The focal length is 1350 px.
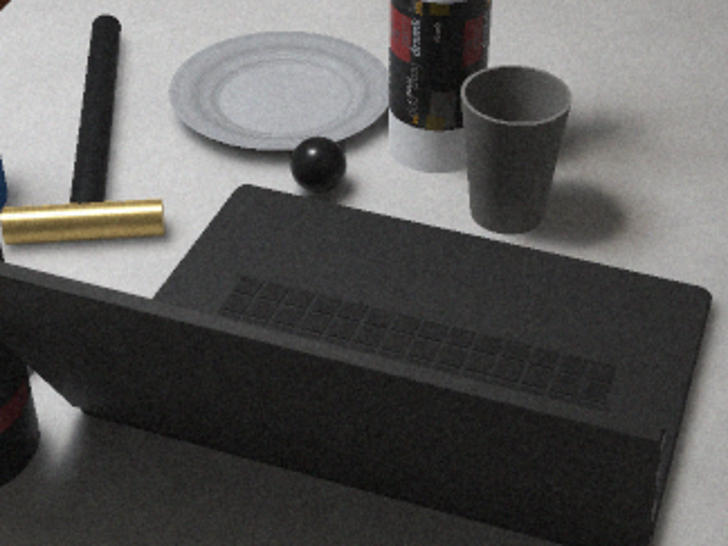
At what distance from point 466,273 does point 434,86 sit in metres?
0.15

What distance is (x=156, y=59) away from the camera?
1.18 metres

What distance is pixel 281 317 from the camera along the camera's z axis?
0.90 metres

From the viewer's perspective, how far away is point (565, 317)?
0.90 meters

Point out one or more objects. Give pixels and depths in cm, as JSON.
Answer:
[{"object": "plate", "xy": [279, 88], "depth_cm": 113.5}, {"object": "hammer", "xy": [91, 167], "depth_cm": 101.1}]

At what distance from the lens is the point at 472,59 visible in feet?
3.25

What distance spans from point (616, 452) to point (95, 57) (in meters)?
0.69

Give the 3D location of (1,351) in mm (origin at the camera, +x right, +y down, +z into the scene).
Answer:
(-199, 43, 762)

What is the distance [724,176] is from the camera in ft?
3.43

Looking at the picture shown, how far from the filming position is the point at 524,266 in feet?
3.10

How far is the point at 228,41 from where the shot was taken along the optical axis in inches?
46.15

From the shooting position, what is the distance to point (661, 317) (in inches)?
35.47

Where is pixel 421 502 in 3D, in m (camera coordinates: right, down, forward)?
(0.034, 0.133, 0.790)
